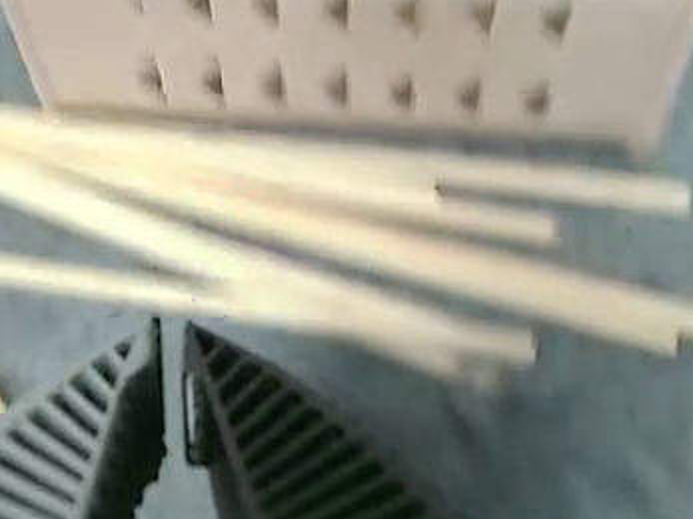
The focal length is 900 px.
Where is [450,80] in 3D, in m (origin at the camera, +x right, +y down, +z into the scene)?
(0.025, -0.044, 0.222)

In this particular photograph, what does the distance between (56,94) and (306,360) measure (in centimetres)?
10.5

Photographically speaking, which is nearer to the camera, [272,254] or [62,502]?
[62,502]

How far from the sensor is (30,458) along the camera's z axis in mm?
95

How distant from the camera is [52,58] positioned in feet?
0.755

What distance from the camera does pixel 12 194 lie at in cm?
22.6

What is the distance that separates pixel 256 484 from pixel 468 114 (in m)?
0.154

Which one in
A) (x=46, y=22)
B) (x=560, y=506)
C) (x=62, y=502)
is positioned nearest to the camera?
(x=62, y=502)

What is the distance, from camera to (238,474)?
0.315 feet

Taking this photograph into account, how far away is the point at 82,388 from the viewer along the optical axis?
0.109 metres

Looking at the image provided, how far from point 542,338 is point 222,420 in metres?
0.116

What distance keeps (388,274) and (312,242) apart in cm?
2.0

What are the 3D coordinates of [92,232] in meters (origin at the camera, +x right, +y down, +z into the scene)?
(-0.063, -0.007, 0.220)

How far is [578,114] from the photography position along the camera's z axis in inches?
8.92

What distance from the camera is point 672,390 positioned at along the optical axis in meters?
0.200

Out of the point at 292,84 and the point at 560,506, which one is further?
the point at 292,84

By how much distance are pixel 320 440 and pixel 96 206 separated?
0.459 ft

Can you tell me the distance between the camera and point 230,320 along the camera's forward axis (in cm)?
20.9

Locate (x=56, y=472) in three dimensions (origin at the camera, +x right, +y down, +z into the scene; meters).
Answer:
(-0.030, 0.022, 0.093)

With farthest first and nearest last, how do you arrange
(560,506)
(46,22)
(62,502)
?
(46,22)
(560,506)
(62,502)

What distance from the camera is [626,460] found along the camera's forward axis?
7.61 inches

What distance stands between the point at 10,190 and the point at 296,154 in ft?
0.245
